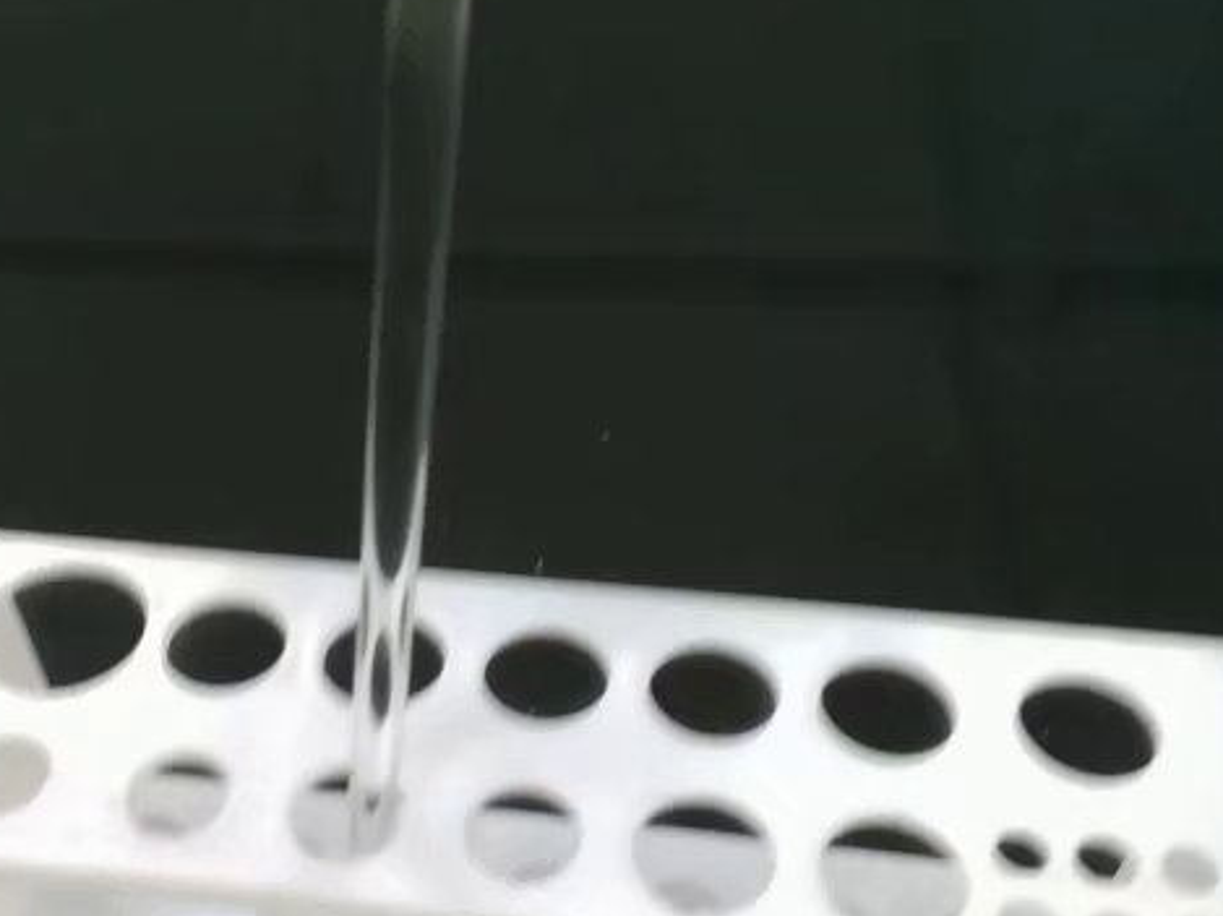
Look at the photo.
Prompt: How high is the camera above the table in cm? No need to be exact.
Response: 31

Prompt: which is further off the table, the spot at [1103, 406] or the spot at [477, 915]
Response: spot at [477, 915]

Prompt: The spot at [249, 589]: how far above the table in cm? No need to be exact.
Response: 9

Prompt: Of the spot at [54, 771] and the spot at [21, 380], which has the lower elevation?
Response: spot at [21, 380]

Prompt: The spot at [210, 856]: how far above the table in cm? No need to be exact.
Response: 9

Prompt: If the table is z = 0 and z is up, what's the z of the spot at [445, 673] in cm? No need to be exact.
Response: 9

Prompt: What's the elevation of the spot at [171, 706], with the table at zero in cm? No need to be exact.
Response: 9

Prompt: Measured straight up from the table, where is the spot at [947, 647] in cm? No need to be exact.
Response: 9

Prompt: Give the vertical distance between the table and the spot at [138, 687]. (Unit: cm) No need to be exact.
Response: 9

